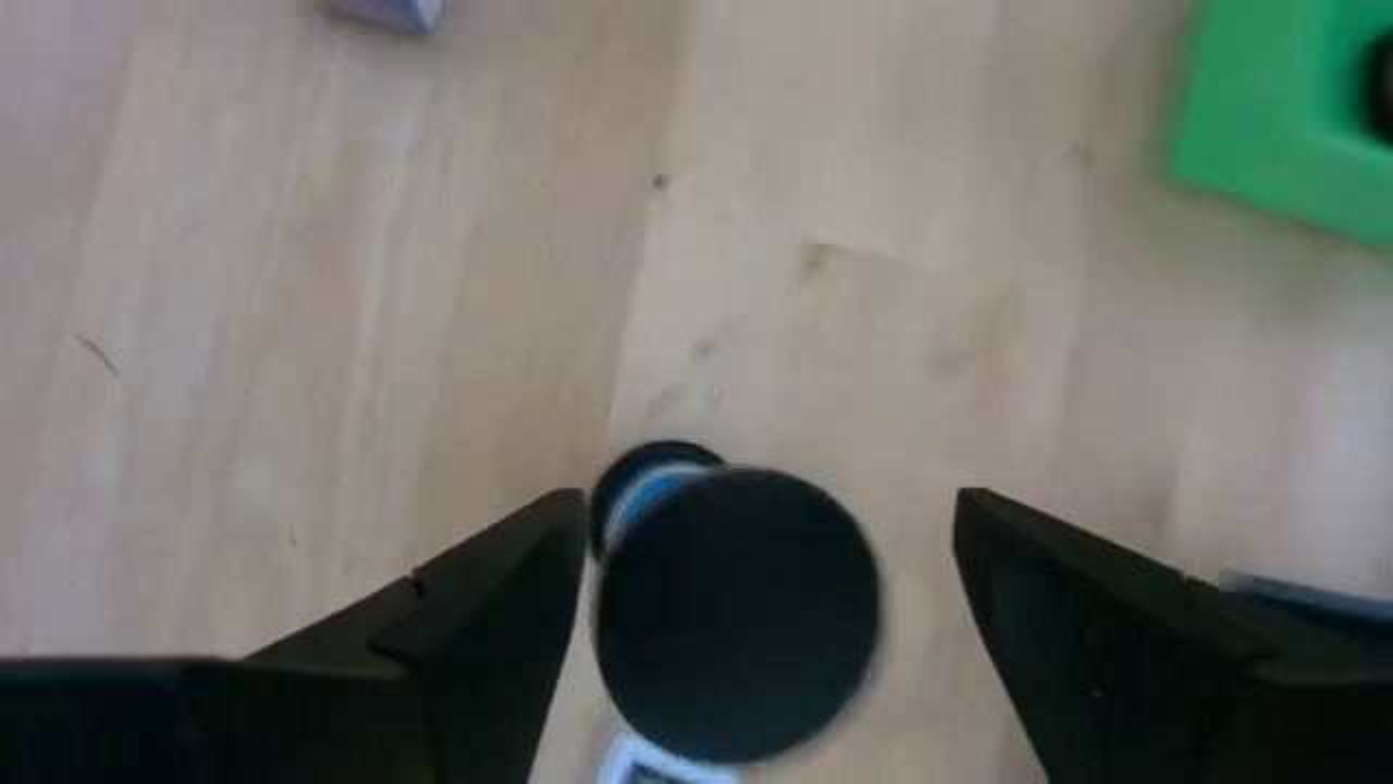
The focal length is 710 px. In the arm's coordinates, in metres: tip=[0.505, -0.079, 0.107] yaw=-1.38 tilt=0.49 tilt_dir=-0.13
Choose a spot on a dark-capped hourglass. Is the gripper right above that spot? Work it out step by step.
Dark-capped hourglass: at (734, 617)
Spot straight below the gripper: (767, 514)
Error right in the image ≈ -0.006 m
Error up in the image ≈ -0.015 m
Image right, in the arm's axes = (cos(yaw), sin(yaw)) = (cos(-1.38), sin(-1.38)) = (0.190, -0.982)
Image up, in the arm's axes = (-sin(yaw), cos(yaw)) = (0.982, 0.190)
Move = error right × image right + error up × image up = -0.006 × (0.190, -0.982) + (-0.015) × (0.982, 0.190) = (-0.016, 0.003) m
Target = tip + move = (0.505, -0.079) + (-0.016, 0.003) = (0.489, -0.076) m
Distance to move = √((-0.016)² + 0.003²) = 0.016 m
Lined up (within 0.02 m)? 0.016 < 0.02, so yes
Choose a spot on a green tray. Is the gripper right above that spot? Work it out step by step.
Green tray: at (1285, 109)
Spot straight below the gripper: (767, 514)
Error right in the image ≈ 0.160 m
Error up in the image ≈ 0.105 m
Image right, in the arm's axes = (cos(yaw), sin(yaw)) = (cos(-1.38), sin(-1.38)) = (0.190, -0.982)
Image up, in the arm's axes = (-sin(yaw), cos(yaw)) = (0.982, 0.190)
Move = error right × image right + error up × image up = 0.160 × (0.190, -0.982) + 0.105 × (0.982, 0.190) = (0.134, -0.137) m
Target = tip + move = (0.505, -0.079) + (0.134, -0.137) = (0.639, -0.216) m
Distance to move = √(0.134² + (-0.137)²) = 0.192 m
Lined up (within 0.02 m)? 0.192 ≥ 0.02, so no
